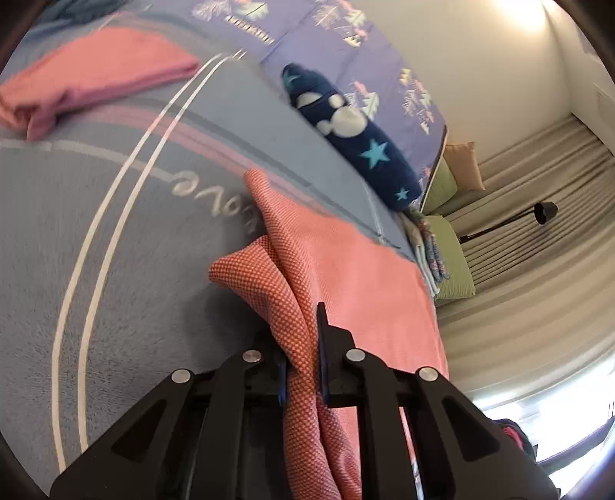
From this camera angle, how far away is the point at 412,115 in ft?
3.13

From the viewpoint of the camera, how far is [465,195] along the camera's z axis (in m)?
1.38

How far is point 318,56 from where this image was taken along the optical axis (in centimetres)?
60.5

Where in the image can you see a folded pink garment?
(96, 81)

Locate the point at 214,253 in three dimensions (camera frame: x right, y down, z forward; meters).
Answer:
(-0.051, 0.002, 0.126)

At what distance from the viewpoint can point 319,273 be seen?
170 millimetres

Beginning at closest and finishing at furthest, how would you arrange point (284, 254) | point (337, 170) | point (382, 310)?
point (284, 254) → point (382, 310) → point (337, 170)

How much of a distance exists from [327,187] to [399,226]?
0.27m

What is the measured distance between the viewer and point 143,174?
0.11 meters

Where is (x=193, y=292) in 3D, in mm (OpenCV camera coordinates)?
(-55, 21, 107)

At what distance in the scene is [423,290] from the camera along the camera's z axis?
14.79 inches

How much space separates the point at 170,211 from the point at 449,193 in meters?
1.65

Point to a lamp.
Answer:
(546, 212)

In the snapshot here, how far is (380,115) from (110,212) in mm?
1016

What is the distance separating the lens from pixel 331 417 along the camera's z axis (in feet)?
0.26

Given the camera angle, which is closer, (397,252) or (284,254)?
(284,254)

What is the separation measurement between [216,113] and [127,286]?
0.549ft

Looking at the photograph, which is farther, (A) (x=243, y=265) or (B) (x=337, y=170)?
(B) (x=337, y=170)

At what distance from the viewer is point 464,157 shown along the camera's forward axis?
1.14 m
